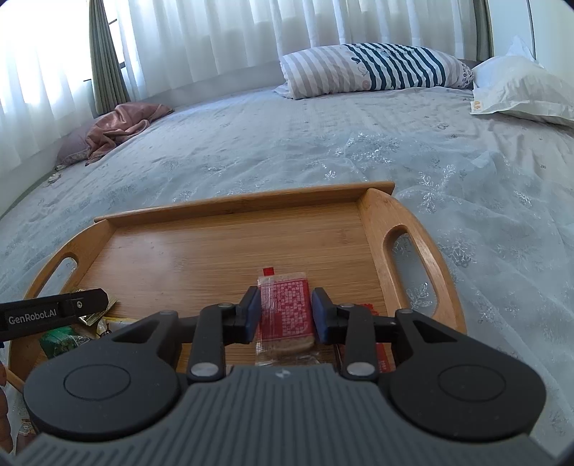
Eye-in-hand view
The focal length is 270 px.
Question: Estimate the distance between the camera and point (x=55, y=205).
Answer: Roughly 49 cm.

Question: Estimate the distance between the camera and point (x=99, y=238).
Answer: Roughly 28 cm.

Question: Estimate the distance between the camera and point (x=287, y=114).
Answer: Roughly 71 cm.

